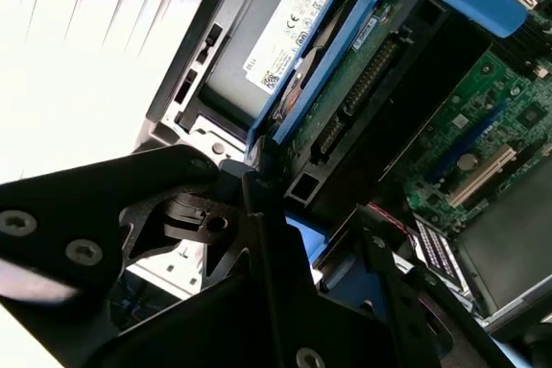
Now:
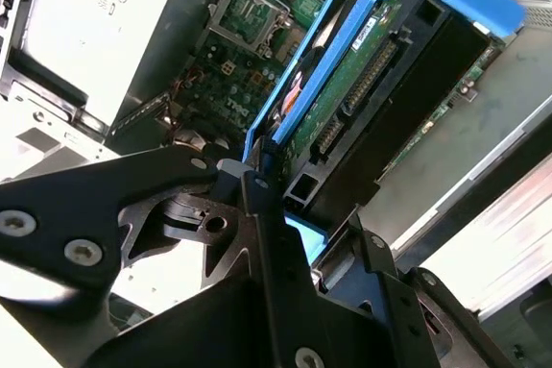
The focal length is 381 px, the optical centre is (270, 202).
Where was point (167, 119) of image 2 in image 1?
hidden
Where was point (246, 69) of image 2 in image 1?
hidden
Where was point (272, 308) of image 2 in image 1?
on the gripper
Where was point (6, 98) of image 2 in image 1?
[186, 130]
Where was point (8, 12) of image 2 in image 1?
[209, 48]
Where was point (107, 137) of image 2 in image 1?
hidden
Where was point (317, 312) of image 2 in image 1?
on the gripper
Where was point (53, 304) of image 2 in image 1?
on the gripper
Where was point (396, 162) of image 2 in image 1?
[510, 184]
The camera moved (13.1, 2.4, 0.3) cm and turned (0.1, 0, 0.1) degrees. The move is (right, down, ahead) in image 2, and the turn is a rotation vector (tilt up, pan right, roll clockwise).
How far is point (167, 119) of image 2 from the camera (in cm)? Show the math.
Match in image 1: hidden, so can't triangulate
Depth ~ 39.9 cm
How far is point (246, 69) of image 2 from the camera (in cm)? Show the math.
Match in image 1: hidden, so can't triangulate
Depth ~ 39.0 cm
